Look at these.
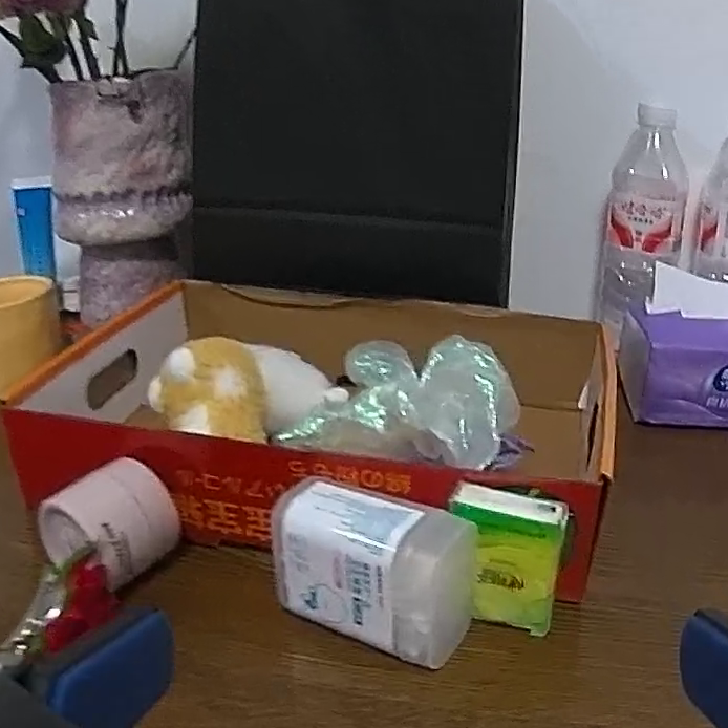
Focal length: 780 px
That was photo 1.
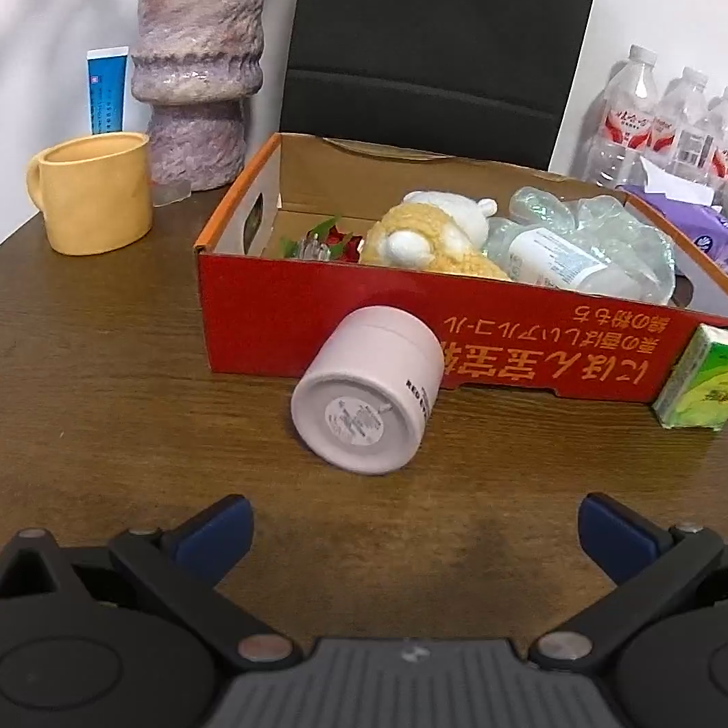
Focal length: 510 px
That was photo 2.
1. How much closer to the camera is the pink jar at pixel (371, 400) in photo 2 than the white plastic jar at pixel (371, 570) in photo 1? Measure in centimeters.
12.0
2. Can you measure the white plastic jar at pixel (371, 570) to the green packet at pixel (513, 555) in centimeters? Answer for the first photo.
6.4
